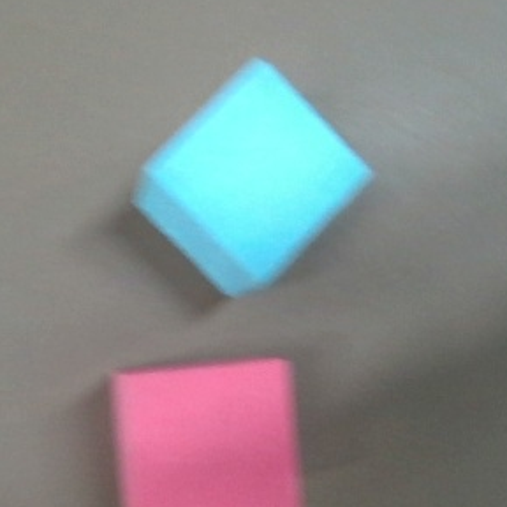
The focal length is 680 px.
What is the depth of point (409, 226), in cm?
31.7
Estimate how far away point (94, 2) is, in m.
0.297
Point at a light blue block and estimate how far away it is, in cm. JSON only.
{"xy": [254, 175], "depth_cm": 24.5}
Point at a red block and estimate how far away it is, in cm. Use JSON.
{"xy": [212, 449], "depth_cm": 23.7}
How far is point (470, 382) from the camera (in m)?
0.319
